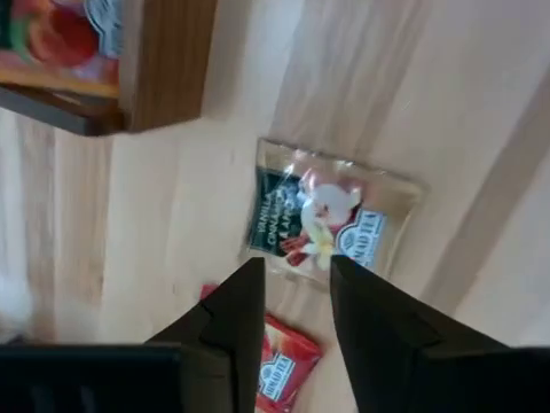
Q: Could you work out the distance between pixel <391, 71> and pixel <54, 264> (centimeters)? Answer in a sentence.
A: As the crow flies, pixel <391, 71> to pixel <54, 264> is 27.4cm.
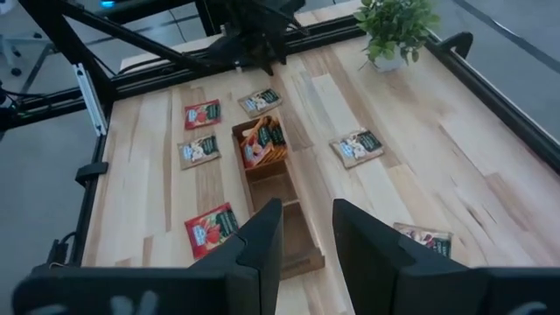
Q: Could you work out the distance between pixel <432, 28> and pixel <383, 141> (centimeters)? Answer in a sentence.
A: As the crow flies, pixel <432, 28> to pixel <383, 141> is 22.7cm.
